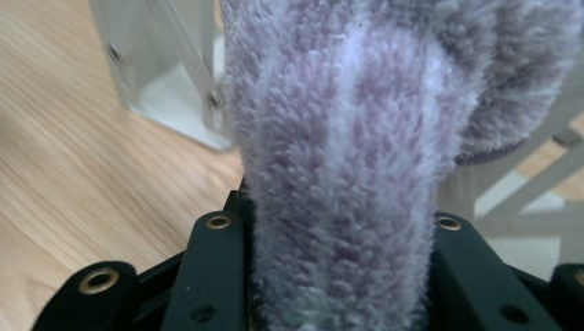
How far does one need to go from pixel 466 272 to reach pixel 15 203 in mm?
205

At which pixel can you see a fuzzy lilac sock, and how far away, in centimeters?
(345, 159), 5.5 centimeters

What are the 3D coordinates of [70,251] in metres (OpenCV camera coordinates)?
(-0.109, 0.043, 0.147)

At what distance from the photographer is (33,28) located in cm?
24.9

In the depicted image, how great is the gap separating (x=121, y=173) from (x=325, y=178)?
0.17 m

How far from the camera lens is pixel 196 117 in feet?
0.72

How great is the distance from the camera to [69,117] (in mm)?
198

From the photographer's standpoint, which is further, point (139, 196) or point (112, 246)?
point (139, 196)

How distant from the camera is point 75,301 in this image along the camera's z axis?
0.179ft

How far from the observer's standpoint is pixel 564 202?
237mm

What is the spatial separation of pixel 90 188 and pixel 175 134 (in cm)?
6.1

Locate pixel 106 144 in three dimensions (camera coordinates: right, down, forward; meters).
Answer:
(-0.118, -0.014, 0.191)

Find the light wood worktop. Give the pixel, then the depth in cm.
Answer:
(62, 173), 17.3 cm

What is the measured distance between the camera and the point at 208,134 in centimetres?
21.1

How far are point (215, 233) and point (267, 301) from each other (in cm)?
2.1

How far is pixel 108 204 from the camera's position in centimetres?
16.6

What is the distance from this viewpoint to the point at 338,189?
0.06 metres

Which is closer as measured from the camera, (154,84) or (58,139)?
(58,139)

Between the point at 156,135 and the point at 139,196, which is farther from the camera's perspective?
the point at 156,135
